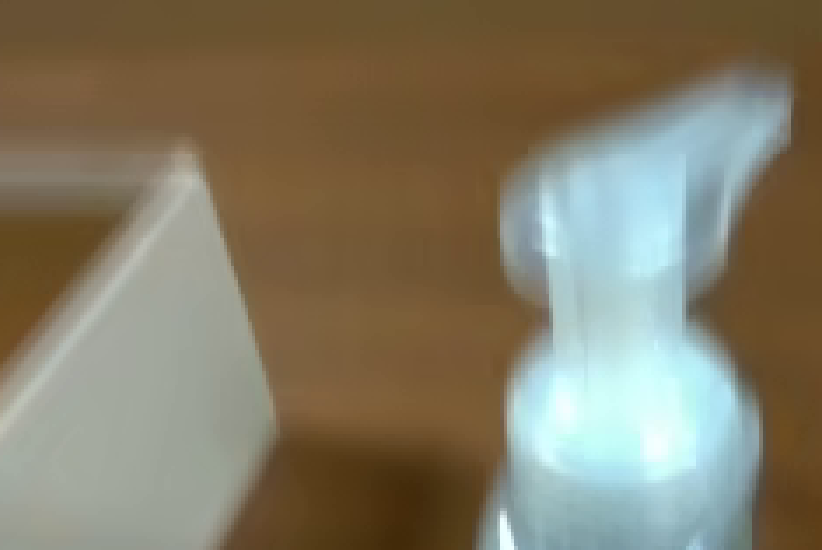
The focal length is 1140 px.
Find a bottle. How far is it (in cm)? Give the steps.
Pixel: (617, 527)
Edge pixels: (500, 485), (751, 502)
Apparent size = √((751 - 500)² + (502 - 485)²) = 252 px
Actual size ≈ 4.4 cm
Depth = focal length × actual size / apparent size = 1140 × 4.4 / 252 = 19.9 cm
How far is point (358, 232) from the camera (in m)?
0.490
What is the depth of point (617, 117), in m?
0.547
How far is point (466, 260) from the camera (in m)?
0.464
